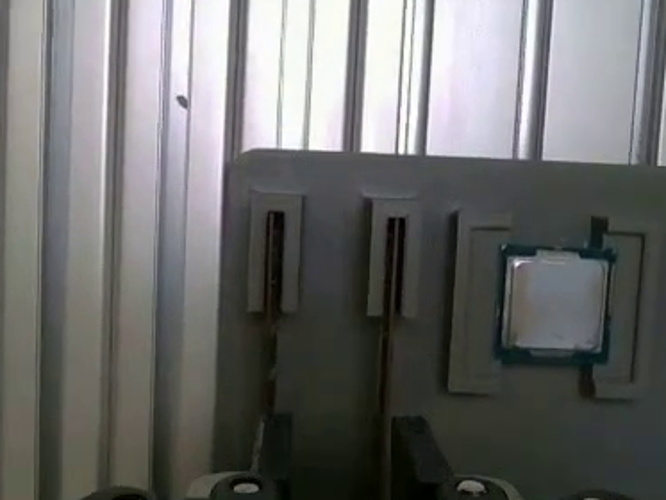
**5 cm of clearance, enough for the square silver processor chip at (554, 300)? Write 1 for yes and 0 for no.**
1

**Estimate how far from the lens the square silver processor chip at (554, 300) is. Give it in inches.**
approx. 8.7 in

